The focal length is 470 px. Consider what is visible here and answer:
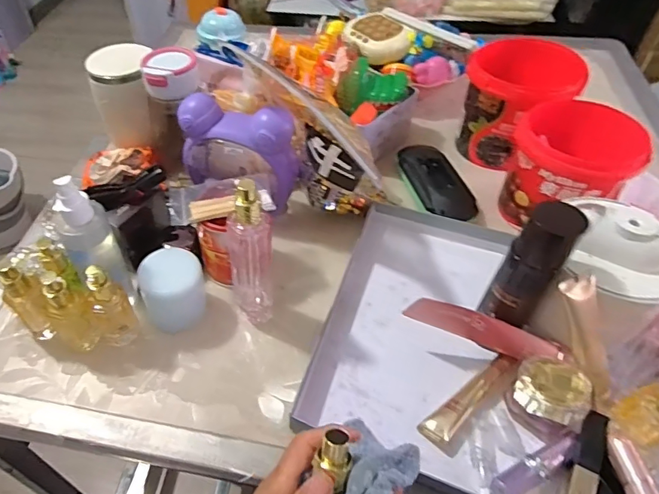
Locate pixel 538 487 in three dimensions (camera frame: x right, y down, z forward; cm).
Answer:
(16.2, 19.4, 41.4)

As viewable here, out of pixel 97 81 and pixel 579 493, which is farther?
pixel 97 81

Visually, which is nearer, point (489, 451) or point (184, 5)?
point (489, 451)

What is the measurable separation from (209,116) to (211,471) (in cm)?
35.6

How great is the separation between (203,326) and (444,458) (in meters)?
0.255

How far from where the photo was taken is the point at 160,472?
3.201 ft

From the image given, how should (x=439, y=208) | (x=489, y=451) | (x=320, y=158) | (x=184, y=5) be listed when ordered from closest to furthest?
(x=489, y=451), (x=320, y=158), (x=439, y=208), (x=184, y=5)

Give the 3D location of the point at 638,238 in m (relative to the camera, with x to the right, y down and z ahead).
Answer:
(0.246, -0.007, 0.438)

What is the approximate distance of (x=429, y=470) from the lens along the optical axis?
0.407 m

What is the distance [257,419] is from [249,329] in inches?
3.75

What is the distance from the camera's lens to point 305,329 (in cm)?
50.0

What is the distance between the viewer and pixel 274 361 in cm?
46.8

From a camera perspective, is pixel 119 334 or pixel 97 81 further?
pixel 97 81

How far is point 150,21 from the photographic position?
1793 mm

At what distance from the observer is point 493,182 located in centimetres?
69.1

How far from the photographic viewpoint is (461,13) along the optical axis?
67.92 inches

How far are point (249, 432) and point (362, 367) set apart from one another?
4.95 inches

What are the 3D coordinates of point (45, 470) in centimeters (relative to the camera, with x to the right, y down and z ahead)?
(-38.5, 30.3, 58.1)

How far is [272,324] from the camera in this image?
0.496 metres

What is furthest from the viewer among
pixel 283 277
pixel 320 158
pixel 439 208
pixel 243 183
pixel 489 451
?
pixel 439 208

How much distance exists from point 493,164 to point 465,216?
0.129 metres

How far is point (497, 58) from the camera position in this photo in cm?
64.9

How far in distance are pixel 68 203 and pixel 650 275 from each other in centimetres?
49.0
